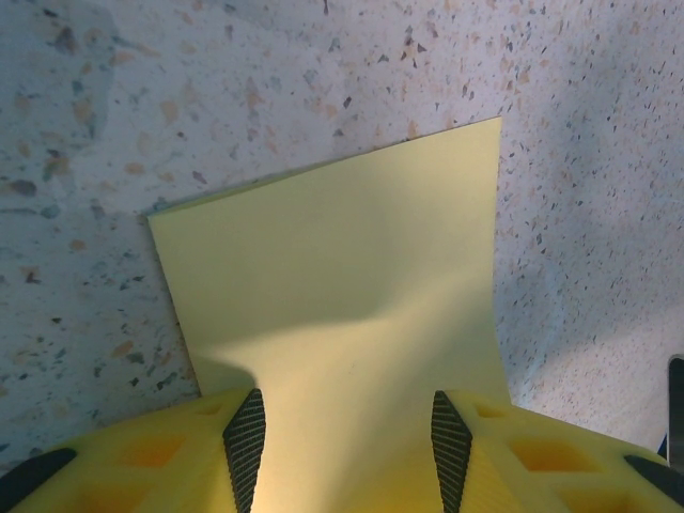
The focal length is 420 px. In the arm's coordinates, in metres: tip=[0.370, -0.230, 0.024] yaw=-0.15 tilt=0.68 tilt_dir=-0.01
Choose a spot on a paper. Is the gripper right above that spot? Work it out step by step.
Paper: pixel (331, 285)
Going straight down, the gripper lands at: (314, 379)
Offset right in the picture ≈ 0.005 m
Offset up in the picture ≈ 0.024 m
Picture right, in the arm's axes = (cos(yaw), sin(yaw)) = (cos(-0.15), sin(-0.15)) = (0.989, -0.149)
Picture up, in the arm's axes = (-sin(yaw), cos(yaw)) = (0.149, 0.989)
Move = offset right · picture right + offset up · picture up = 0.005 · (0.989, -0.149) + 0.024 · (0.149, 0.989) = (0.009, 0.023) m
Goal = tip + move = (0.370, -0.230) + (0.009, 0.023) = (0.379, -0.207) m
Length of the move = √(0.009² + 0.023²) = 0.025 m
Lined up (within 0.02 m)? 0.025 ≥ 0.02, so no
